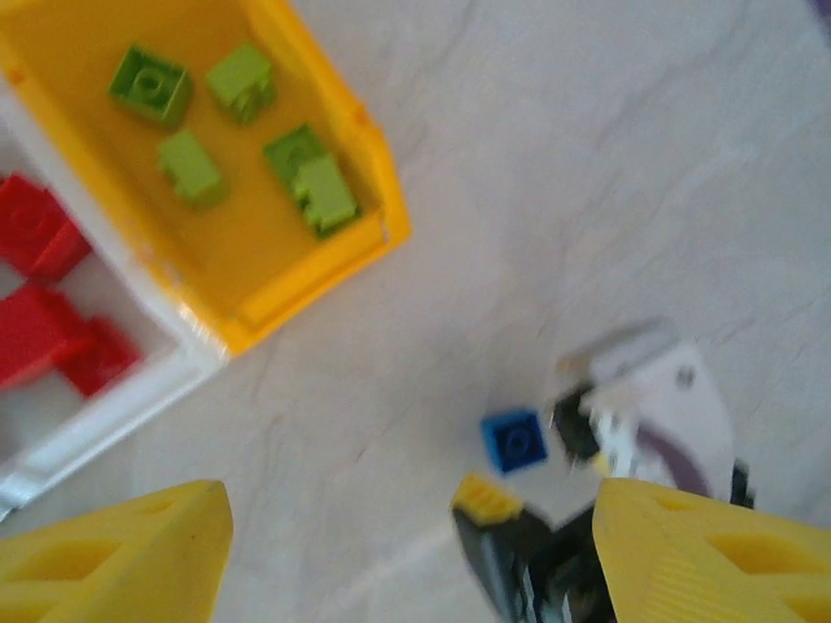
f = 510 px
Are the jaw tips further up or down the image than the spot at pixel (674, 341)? Down
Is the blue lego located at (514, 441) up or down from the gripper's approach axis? Down
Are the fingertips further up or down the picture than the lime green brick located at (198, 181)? Down
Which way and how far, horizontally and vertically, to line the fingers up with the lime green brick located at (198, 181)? Left: 109 mm / up: 19 mm
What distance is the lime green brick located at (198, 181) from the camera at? 263 mm
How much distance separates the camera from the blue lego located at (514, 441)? 311 mm
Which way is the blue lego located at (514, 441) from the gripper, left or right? Right
